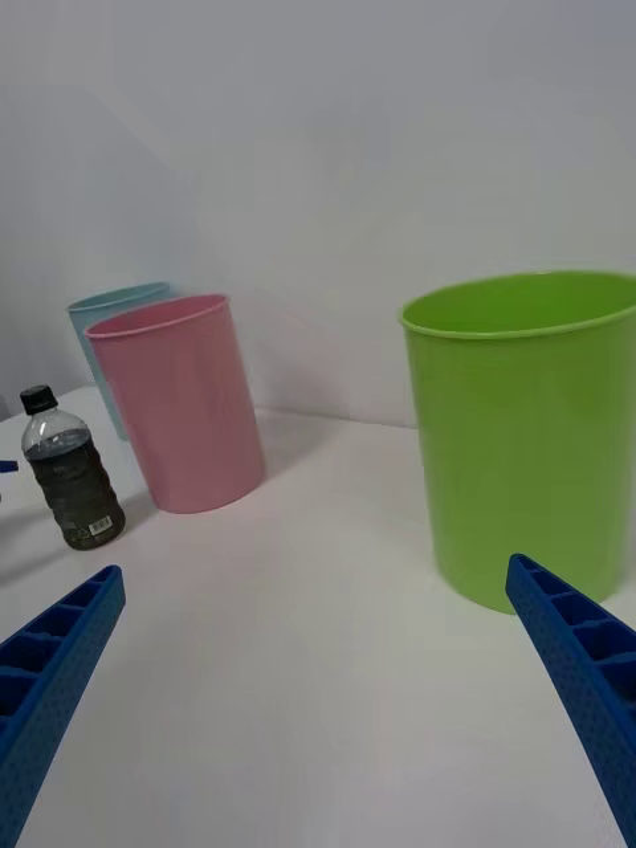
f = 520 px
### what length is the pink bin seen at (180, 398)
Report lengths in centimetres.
approximately 26.0 centimetres

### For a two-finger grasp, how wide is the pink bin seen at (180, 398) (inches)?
approximately 5.4 inches

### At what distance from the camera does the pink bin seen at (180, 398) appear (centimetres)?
approximately 51.9 centimetres

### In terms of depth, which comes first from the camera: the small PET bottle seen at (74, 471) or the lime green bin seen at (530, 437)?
the lime green bin

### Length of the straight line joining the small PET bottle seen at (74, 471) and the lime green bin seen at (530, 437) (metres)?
approximately 0.419 metres

